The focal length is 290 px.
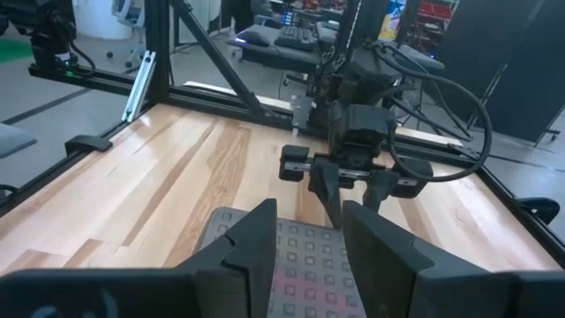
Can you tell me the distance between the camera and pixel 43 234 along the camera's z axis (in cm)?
30.0

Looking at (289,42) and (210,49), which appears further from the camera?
(289,42)

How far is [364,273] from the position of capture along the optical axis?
8.4 cm

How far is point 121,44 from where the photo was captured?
12.585 feet

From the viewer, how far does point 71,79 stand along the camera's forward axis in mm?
628

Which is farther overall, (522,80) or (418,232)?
(522,80)

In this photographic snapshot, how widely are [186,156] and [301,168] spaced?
0.215 m

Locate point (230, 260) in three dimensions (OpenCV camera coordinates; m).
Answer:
(-0.011, 0.021, 0.062)

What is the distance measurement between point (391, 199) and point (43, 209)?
0.486 metres

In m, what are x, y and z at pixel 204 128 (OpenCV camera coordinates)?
(-0.158, -0.066, 0.572)

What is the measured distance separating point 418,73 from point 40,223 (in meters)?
0.470

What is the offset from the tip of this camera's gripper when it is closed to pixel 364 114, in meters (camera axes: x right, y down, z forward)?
(0.080, -0.072, 0.212)

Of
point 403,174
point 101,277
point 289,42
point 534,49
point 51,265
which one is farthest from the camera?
point 534,49

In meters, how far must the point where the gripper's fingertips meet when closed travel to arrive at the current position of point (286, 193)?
0.336

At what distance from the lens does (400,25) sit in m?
1.309

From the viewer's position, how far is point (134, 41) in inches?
152.44

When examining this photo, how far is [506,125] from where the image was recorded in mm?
3616

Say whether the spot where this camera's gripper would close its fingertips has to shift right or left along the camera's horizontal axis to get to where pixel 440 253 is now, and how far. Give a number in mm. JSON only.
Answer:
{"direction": "right", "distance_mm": 25}

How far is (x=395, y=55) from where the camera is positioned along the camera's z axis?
382mm

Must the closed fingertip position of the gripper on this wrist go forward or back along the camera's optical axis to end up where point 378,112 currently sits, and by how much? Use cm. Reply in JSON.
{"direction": "forward", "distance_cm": 21.4}

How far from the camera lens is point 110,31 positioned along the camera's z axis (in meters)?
3.702

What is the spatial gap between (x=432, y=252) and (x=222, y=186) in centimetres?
38.2

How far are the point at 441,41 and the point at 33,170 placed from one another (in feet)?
15.853

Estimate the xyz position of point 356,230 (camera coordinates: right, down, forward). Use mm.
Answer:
(22, 21, 89)

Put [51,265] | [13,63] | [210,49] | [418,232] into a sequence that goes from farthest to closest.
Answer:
[13,63] → [210,49] → [418,232] → [51,265]

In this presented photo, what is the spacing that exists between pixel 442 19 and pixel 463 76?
93.5cm

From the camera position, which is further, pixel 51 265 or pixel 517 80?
pixel 517 80
